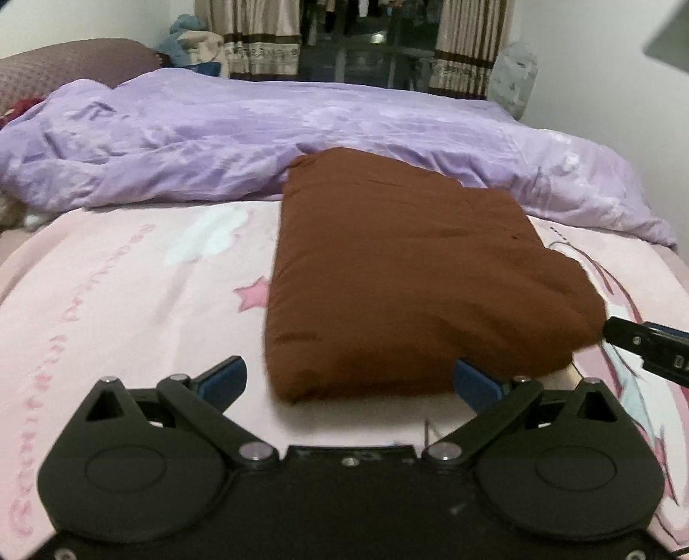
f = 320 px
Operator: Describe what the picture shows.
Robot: A black gripper is in front of a folded brown cloth lying on a bed with a pink sheet and a purple cover, with a curtained window behind.
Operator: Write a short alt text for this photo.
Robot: Folded brown cloth on a bed
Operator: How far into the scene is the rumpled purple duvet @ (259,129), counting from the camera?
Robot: 0.623 meters
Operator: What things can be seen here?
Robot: A folded brown cloth, a pink patterned sheet, a rumpled purple cover, patterned curtains, a window and a black gripper are in view.
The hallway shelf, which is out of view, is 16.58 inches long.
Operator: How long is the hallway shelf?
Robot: The hallway shelf is 16.58 inches long.
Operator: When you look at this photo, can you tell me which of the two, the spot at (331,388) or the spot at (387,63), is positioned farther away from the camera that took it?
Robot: the spot at (387,63)
